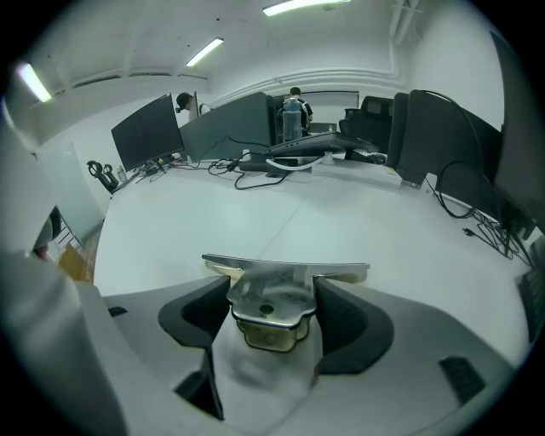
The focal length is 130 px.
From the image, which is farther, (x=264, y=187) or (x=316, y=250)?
(x=264, y=187)

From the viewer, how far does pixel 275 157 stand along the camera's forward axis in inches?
15.64

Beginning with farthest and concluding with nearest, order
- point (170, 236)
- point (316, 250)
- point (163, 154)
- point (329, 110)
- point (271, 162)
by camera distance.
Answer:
point (329, 110) > point (163, 154) > point (271, 162) > point (170, 236) > point (316, 250)

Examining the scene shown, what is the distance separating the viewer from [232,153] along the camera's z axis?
535 mm

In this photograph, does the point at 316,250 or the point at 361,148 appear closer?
the point at 316,250

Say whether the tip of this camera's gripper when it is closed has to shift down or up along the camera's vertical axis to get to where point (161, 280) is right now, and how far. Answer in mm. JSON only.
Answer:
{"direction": "down", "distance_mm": 28}

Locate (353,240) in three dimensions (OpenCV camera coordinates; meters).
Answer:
(0.105, 0.033, 0.149)

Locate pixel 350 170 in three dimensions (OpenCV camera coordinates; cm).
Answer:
(19.5, -11.2, 28.6)

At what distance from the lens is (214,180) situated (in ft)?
1.280

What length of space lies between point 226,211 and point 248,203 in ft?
0.149

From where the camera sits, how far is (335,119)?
8.249ft

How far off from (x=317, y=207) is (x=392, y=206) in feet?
0.520

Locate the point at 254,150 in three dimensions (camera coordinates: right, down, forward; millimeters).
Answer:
(-73, -253, 467)

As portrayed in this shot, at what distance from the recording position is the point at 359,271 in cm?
9.8

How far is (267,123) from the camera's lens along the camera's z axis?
379 mm

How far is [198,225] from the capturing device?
0.204 metres

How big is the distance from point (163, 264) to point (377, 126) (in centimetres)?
122.3

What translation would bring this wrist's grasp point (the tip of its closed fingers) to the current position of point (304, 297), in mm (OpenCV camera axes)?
(27, -1, -34)

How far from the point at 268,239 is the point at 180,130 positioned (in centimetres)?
93.9

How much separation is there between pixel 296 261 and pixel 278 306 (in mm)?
72

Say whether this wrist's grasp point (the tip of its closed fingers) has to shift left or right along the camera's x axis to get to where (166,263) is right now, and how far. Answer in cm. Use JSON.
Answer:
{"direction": "left", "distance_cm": 13.9}

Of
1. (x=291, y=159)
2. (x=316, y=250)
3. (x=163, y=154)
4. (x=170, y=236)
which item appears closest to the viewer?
(x=316, y=250)

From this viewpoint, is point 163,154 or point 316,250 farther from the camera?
point 163,154

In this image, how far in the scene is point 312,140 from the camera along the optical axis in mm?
234

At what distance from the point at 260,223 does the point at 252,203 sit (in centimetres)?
6.6

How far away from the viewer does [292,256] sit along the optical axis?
14.1 cm

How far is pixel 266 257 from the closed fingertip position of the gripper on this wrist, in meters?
0.038
